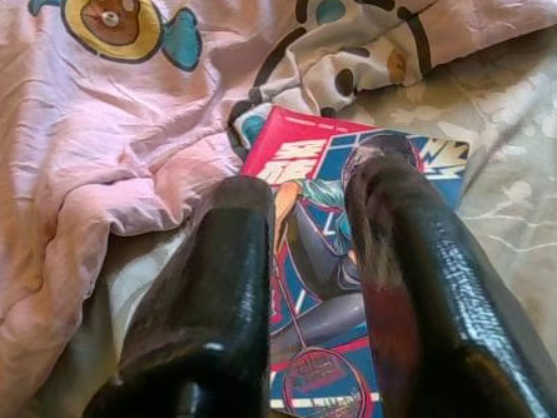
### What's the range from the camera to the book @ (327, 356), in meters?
0.265

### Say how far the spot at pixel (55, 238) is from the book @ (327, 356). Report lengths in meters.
0.171

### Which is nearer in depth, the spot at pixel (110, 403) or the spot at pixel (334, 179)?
spot at pixel (110, 403)

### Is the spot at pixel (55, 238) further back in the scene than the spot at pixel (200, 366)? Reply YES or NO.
YES.

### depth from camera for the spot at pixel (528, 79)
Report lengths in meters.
0.396

